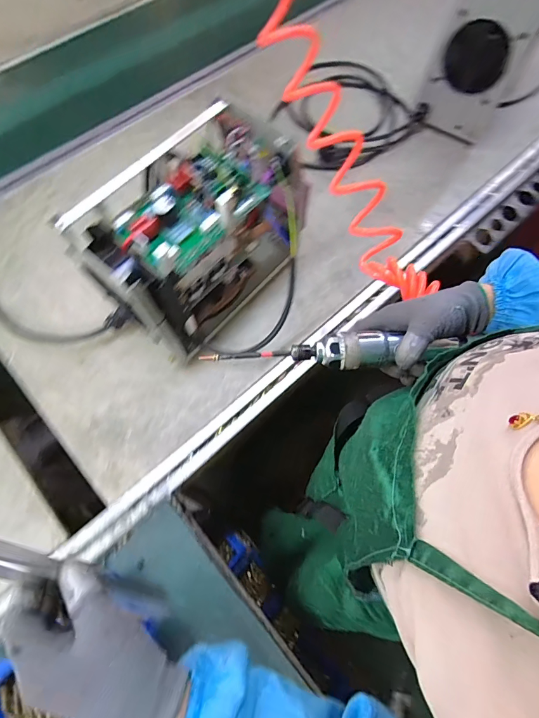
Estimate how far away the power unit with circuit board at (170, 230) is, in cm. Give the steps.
Opposite edges: (118, 302), (289, 140)
Physical span ≈ 34.2 cm
Span in pixels = √((289 − 118)² + (302 − 140)²) = 236 px
Focal length ≈ 360 px
Depth = focal length × physical span / span in pixels = 360 × 34.2 / 236 = 52.2 cm
